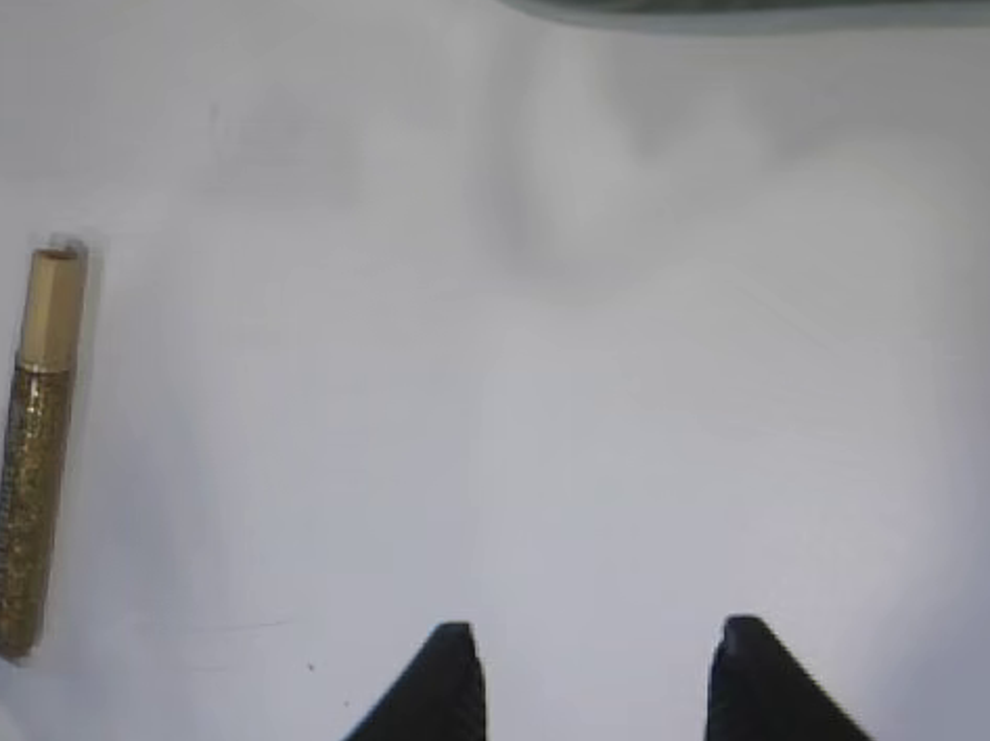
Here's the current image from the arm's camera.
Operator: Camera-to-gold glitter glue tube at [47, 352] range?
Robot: 29.0 cm
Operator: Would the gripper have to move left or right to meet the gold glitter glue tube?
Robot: left
